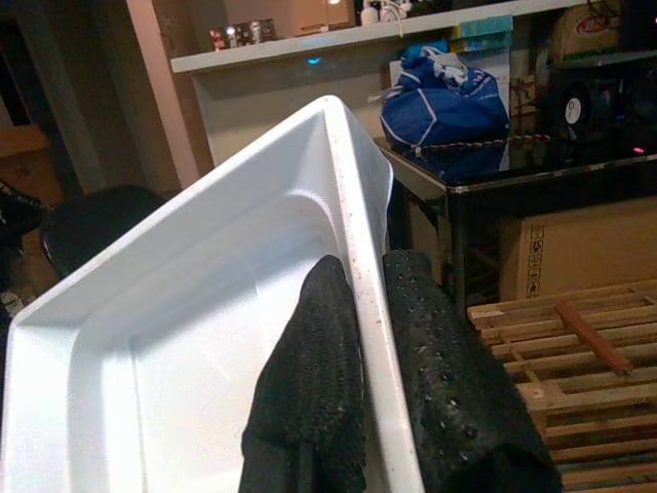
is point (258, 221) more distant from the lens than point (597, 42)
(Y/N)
N

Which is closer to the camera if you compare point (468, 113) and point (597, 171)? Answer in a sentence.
Point (597, 171) sits closer.

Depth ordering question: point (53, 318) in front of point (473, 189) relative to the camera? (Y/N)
Y

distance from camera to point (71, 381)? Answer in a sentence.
That's 0.172 m.

